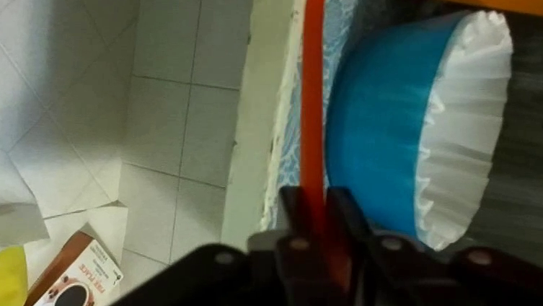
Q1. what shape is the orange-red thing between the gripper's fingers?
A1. long, thin and straight

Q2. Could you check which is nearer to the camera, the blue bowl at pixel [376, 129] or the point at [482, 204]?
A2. the blue bowl at pixel [376, 129]

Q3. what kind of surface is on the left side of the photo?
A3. it's a light-coloured tiled surface with visible grout lines.

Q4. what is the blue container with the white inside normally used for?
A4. holding food or other items

